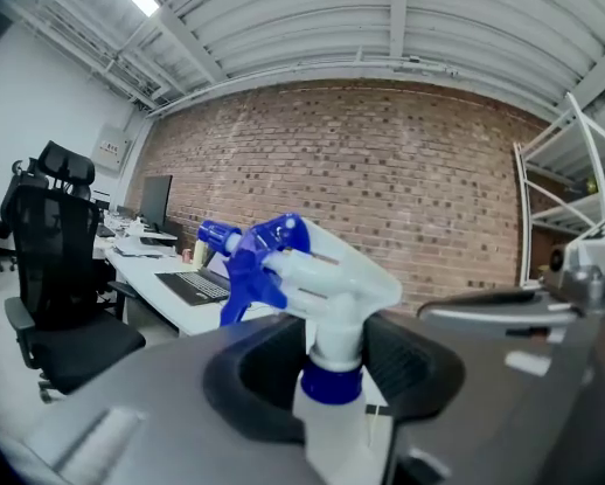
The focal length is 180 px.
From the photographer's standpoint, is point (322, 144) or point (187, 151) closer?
point (322, 144)

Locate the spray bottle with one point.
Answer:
(321, 276)

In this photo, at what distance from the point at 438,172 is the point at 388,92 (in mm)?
771

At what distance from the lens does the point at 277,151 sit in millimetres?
1239

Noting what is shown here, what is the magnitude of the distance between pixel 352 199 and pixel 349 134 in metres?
0.486

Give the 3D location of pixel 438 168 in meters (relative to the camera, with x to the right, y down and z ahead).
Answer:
(0.856, -0.456, 0.857)

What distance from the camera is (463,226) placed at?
79.7 centimetres

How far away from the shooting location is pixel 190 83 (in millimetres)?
1680

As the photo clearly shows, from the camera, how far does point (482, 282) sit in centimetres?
73.6

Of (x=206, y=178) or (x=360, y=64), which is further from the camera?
(x=206, y=178)

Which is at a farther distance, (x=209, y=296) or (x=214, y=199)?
(x=214, y=199)

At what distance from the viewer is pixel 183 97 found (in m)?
1.607

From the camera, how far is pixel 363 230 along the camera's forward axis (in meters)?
0.997

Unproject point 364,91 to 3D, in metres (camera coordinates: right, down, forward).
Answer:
(0.466, -1.193, 1.044)

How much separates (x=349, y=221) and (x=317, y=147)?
23.05 inches

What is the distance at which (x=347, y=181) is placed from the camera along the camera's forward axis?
1048mm

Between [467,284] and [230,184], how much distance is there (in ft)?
5.952

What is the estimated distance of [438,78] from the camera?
0.819m
